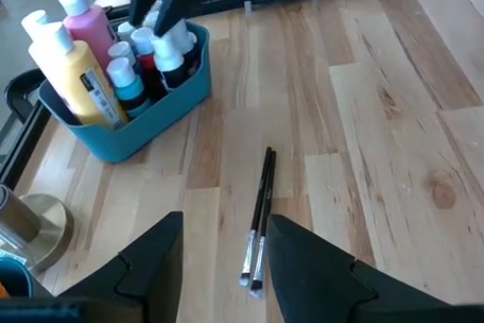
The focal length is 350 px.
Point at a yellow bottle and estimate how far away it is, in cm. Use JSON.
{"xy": [62, 55], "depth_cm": 33.1}
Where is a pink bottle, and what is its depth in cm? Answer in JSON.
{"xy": [85, 22], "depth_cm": 37.4}
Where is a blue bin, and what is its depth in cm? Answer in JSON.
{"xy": [111, 145], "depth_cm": 39.0}
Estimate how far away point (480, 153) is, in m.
0.308
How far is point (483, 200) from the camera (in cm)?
28.2
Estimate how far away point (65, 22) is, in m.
0.378
